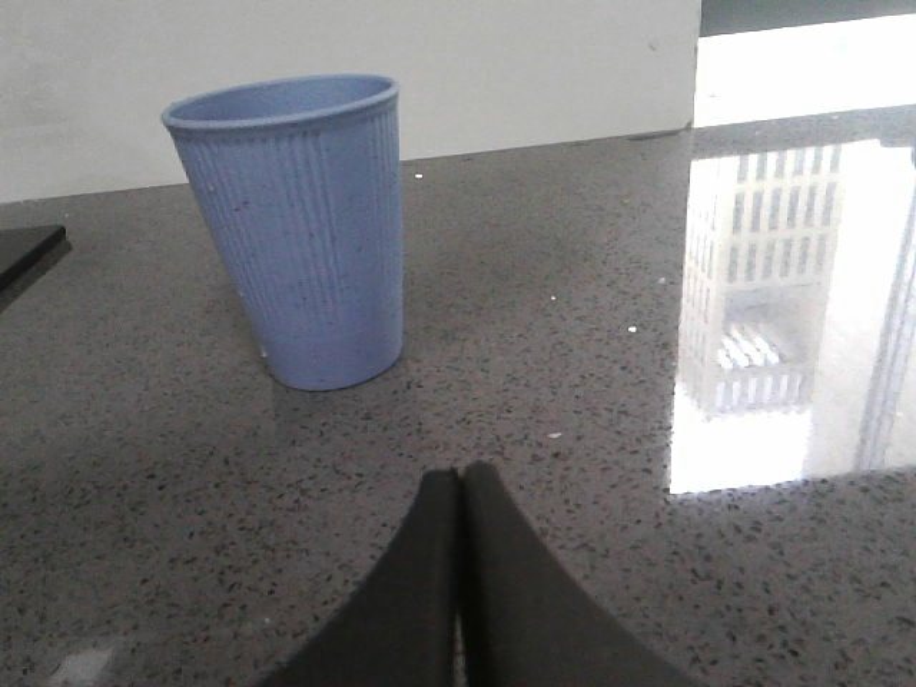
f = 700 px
Question: How far do I shift left or right to line up with the pale blue ribbed cup seen at [294, 229] (cm)?
Answer: 5.5cm left

Question: by how far is the pale blue ribbed cup seen at [294, 229] above or below the gripper axis in the wrist cam image
Use cm.
Answer: 2.0cm up

Question: What's the depth of the pale blue ribbed cup seen at [294, 229] in this frame (cm)?
Answer: 23.2cm

